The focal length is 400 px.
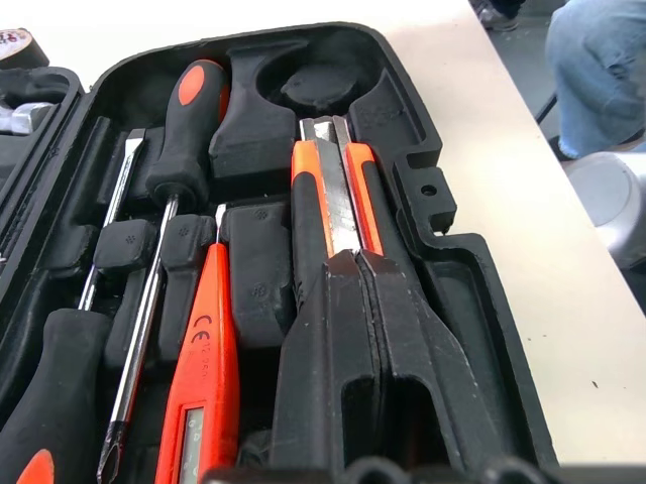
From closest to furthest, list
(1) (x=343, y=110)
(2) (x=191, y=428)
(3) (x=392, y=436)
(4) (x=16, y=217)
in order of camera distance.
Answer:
(3) (x=392, y=436), (2) (x=191, y=428), (4) (x=16, y=217), (1) (x=343, y=110)

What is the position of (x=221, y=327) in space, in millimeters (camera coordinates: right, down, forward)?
(-27, 22, 107)

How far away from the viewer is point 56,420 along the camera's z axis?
3.84 inches

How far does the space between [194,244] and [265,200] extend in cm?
3.7

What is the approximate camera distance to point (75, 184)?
154 millimetres

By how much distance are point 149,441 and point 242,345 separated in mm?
33

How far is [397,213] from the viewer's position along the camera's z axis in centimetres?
12.2

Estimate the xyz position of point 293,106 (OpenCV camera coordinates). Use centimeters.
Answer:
(-1.4, -6.2, 17.9)

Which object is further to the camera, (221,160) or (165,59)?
(165,59)

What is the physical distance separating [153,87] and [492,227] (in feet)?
0.567

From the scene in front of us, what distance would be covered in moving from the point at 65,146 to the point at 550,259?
0.189 meters

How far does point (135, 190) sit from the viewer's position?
0.156 meters

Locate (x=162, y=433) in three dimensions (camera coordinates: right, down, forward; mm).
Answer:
(-41, 48, 101)

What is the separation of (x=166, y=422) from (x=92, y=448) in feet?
0.069

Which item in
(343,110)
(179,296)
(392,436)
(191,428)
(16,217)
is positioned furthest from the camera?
(343,110)

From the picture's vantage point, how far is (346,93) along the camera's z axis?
0.177 metres

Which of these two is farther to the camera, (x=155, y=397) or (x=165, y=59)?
(x=165, y=59)

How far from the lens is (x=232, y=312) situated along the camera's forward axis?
0.362 feet

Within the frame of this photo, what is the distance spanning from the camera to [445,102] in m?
0.191

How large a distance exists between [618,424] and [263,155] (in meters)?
0.137

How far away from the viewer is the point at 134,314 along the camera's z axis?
11.6 centimetres

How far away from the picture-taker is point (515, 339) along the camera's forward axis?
0.287 feet

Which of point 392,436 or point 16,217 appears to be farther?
point 16,217
